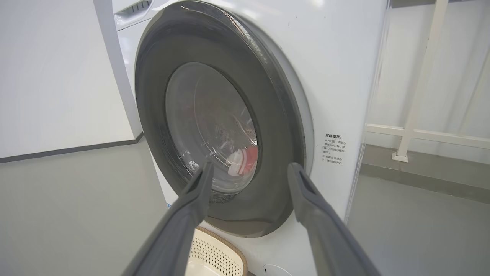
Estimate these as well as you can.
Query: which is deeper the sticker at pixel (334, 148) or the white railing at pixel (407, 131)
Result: white railing
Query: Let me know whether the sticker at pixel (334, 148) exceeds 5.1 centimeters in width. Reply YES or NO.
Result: NO
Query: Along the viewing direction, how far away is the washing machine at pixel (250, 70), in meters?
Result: 0.251
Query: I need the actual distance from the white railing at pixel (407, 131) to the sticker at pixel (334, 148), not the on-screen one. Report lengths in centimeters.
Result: 80.0
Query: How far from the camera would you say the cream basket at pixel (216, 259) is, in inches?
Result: 21.5
